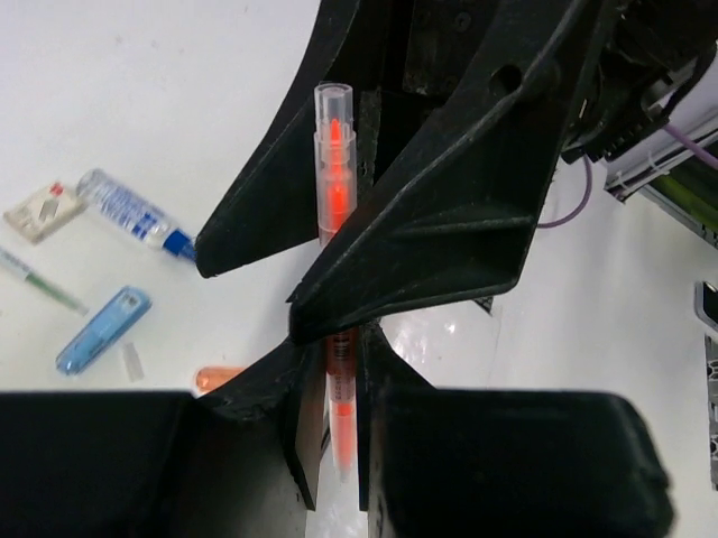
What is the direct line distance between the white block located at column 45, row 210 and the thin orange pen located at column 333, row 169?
Straight line: 384 mm.

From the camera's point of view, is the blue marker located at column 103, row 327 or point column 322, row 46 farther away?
Probably the blue marker located at column 103, row 327.

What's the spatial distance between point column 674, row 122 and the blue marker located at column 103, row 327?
That's roughly 787 mm.

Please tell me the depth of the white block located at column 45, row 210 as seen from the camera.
The camera is 380 mm from the white block located at column 45, row 210.

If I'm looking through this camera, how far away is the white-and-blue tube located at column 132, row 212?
401 mm, roughly.

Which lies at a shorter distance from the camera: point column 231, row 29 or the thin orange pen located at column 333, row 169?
That's the thin orange pen located at column 333, row 169.

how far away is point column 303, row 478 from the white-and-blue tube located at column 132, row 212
I'd say 377 mm.

